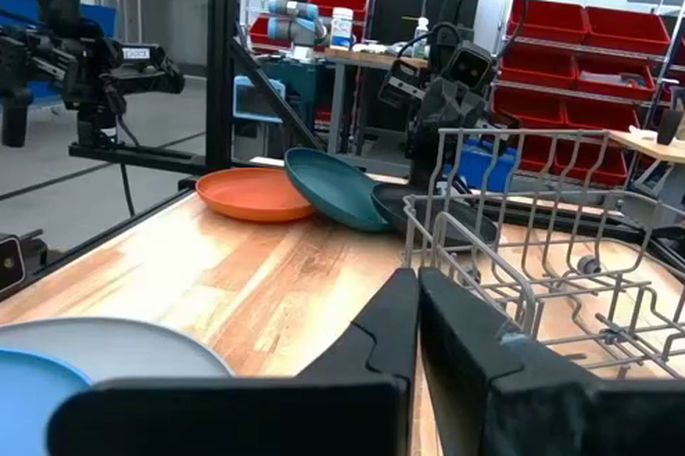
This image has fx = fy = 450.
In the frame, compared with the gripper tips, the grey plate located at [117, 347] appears lower.
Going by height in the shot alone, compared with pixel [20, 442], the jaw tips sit higher.
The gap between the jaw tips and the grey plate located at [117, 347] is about 33.4 cm.
